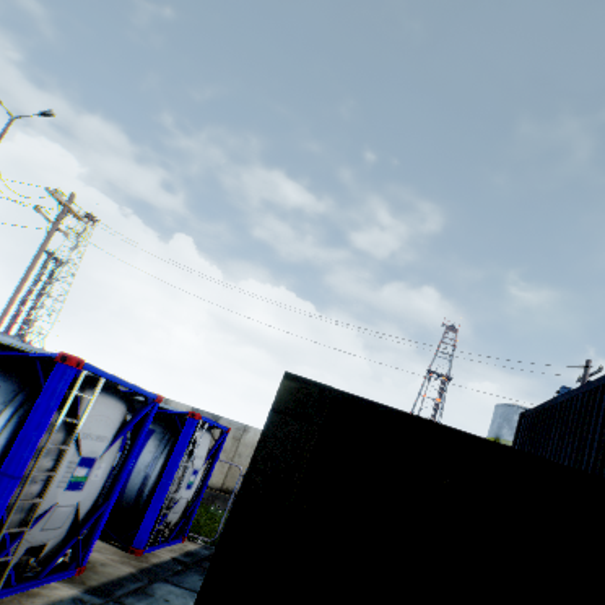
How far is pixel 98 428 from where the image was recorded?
8.02 m

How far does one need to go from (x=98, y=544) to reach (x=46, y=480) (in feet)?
15.1

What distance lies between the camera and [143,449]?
11653 mm

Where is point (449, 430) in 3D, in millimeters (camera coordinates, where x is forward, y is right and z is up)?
(2314, 697, -606)

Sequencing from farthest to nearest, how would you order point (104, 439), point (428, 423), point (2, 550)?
1. point (104, 439)
2. point (2, 550)
3. point (428, 423)

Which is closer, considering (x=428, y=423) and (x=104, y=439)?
(x=428, y=423)

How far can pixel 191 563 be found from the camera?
11532 millimetres

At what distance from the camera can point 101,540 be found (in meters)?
11.3

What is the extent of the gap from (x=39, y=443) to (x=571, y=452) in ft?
29.1

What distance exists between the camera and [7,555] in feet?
22.5

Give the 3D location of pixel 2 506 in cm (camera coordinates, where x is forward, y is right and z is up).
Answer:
(644, -333, -237)

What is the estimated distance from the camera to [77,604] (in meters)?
7.44

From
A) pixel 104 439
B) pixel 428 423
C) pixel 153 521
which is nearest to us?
pixel 428 423

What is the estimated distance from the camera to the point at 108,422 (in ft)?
27.3

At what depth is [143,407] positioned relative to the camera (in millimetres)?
9255

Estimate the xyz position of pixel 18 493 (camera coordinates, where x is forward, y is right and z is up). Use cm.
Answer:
(688, -337, -238)

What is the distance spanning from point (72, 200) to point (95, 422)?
1690cm

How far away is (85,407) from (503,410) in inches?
1484

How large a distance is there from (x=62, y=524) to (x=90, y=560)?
90.4 inches

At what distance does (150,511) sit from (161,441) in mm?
1437

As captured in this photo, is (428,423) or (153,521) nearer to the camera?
(428,423)

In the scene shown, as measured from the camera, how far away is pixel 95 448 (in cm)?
800
